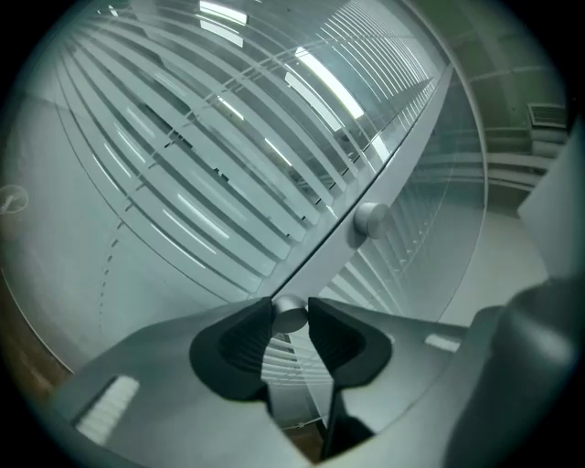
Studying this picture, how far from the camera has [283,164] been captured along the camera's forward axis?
0.116m

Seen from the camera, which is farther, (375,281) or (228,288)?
(375,281)

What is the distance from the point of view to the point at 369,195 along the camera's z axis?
0.107 meters

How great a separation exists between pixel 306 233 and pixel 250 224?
0.176ft

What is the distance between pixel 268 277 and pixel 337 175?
125 millimetres

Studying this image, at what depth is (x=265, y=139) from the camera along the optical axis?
10.6cm

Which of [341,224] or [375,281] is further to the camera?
[375,281]

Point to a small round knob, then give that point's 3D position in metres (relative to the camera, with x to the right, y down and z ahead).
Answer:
[291, 316], at (-0.001, 0.068, 0.101)

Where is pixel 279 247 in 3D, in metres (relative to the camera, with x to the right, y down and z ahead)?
(-0.013, 0.014, 0.132)

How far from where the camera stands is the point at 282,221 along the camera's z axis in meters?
0.128

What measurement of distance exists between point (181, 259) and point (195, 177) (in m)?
0.073

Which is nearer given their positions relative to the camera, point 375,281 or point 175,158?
point 175,158

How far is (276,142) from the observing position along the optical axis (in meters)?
0.109

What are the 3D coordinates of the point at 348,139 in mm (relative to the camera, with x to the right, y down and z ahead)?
(60, -100, 125)

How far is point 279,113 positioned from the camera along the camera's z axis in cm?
10.3

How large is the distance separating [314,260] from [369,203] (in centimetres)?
6.2

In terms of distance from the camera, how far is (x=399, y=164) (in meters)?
0.110

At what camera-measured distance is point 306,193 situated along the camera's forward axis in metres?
0.128
